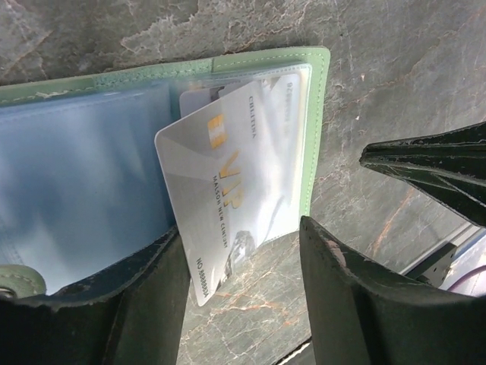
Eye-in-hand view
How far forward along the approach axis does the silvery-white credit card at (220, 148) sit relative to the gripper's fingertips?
0.6 inches along the approach axis.
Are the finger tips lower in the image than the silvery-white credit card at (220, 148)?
Yes.
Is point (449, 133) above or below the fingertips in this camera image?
In the camera image, point (449, 133) is above the fingertips.
